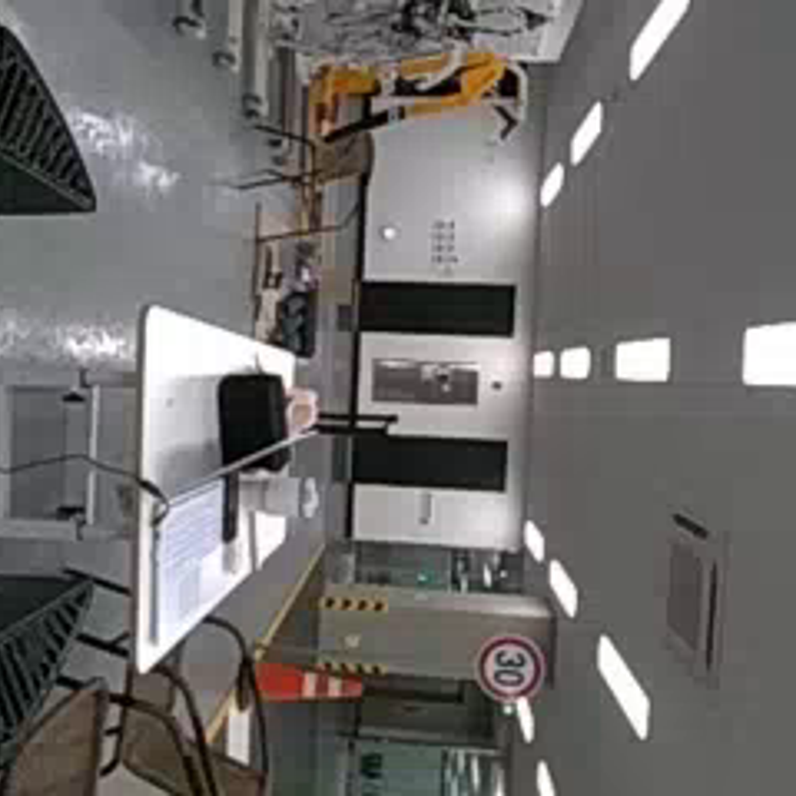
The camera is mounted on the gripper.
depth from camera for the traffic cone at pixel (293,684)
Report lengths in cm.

461.4

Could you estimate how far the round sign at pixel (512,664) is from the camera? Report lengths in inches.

186.1

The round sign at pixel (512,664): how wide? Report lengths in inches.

16.3

